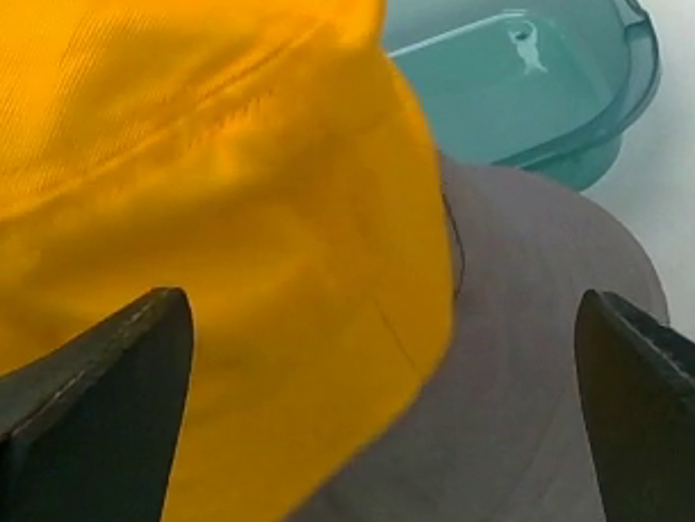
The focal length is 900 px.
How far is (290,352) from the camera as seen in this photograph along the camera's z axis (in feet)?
0.670

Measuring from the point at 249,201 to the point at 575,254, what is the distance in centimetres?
24.3

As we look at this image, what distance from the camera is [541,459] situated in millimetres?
354

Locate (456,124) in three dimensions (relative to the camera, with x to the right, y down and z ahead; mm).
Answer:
(80, -100, 648)

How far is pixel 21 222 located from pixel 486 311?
188mm

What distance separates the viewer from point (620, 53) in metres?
0.542

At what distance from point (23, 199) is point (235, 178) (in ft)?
0.126

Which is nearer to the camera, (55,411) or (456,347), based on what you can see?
(55,411)

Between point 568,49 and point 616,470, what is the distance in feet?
1.846

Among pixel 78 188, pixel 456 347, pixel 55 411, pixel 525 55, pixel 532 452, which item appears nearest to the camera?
pixel 55 411

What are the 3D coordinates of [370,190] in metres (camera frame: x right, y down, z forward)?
(0.005, -0.016, 0.200)

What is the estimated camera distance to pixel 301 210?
7.44 inches

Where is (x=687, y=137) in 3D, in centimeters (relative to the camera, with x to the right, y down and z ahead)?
(22.2, -8.0, 57.2)

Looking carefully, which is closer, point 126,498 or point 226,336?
point 126,498

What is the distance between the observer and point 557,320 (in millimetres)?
357

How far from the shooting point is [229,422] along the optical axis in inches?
8.17

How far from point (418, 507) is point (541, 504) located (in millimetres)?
52

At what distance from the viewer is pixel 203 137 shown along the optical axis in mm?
169

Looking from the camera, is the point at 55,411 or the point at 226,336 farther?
the point at 226,336

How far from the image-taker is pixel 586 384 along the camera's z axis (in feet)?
0.457

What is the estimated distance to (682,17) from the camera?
628 mm

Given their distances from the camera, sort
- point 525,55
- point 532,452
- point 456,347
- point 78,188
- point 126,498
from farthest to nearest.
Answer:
point 525,55 → point 532,452 → point 456,347 → point 78,188 → point 126,498

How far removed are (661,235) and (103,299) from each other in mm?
437
